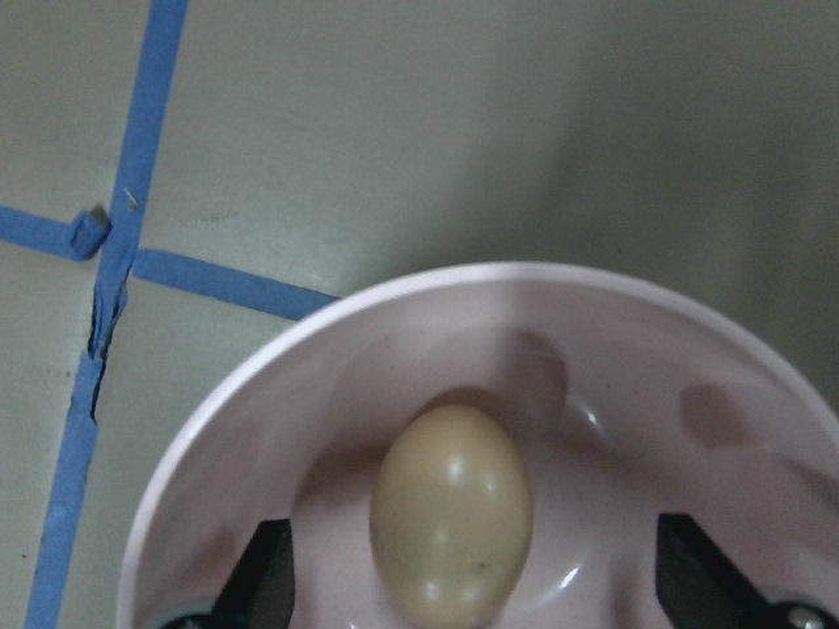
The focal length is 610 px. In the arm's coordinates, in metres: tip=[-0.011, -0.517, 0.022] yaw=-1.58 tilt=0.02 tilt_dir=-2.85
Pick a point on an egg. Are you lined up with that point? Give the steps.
Egg: pixel (452, 498)
Where the gripper would land: (469, 534)
Error right in the image ≈ -0.004 m
Error up in the image ≈ 0.013 m
Image right, in the arm's axes = (cos(yaw), sin(yaw)) = (cos(-1.58), sin(-1.58)) = (-0.009, -1.000)
Image up, in the arm's axes = (-sin(yaw), cos(yaw)) = (1.000, -0.009)
Move = error right * image right + error up * image up = -0.004 * (-0.009, -1.000) + 0.013 * (1.000, -0.009) = (0.013, 0.004) m
Target = tip + move = (-0.011, -0.517) + (0.013, 0.004) = (0.002, -0.513) m
Distance to move = sqrt(0.013^2 + 0.004^2) = 0.014 m
Lined up (within 0.02 m)? 0.014 < 0.02, so yes
